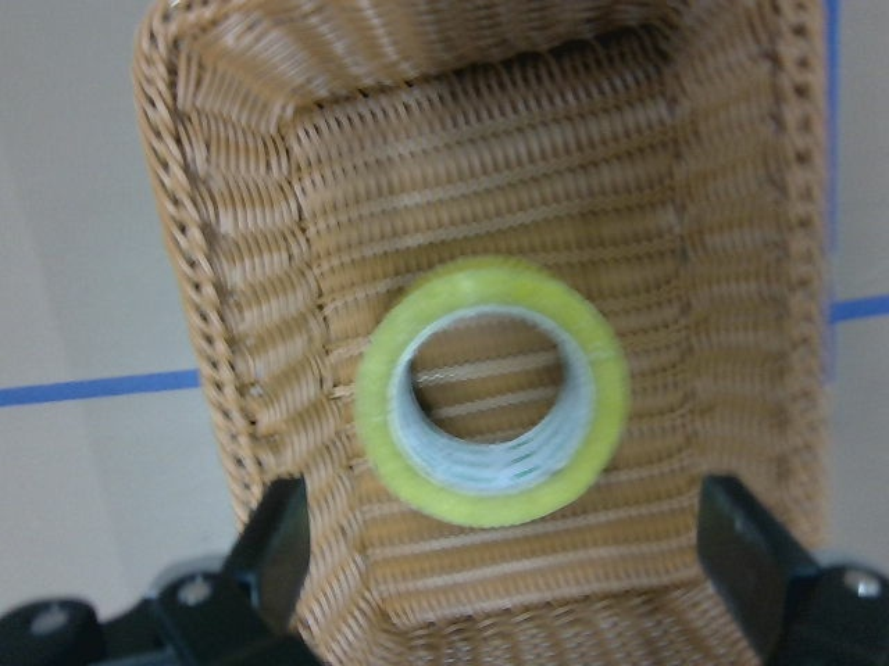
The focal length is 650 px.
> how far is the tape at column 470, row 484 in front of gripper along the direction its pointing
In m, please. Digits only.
0.108
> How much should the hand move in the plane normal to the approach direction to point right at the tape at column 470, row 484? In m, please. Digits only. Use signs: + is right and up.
-0.008, -0.050
